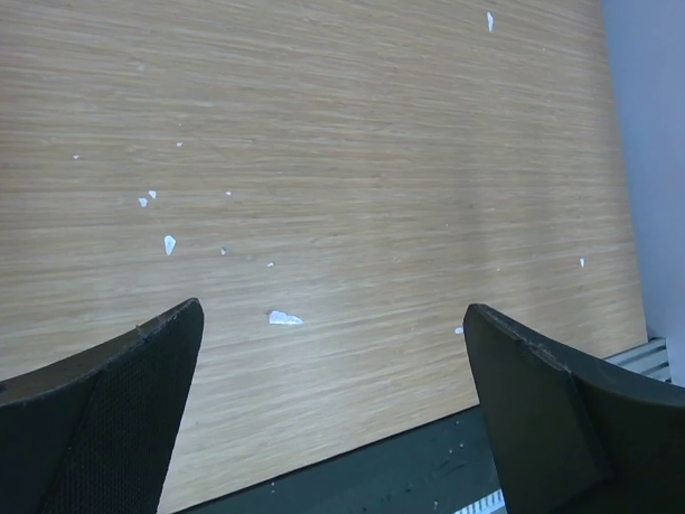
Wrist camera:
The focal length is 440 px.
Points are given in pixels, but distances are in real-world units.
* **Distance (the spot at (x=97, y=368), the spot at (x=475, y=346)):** 10 centimeters.
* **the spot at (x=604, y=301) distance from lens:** 69 centimeters.
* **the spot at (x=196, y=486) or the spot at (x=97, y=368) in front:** The spot at (x=97, y=368).
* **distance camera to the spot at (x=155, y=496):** 11 centimeters.
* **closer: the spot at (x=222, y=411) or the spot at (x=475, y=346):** The spot at (x=475, y=346).
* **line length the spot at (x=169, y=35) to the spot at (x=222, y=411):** 34 centimeters.
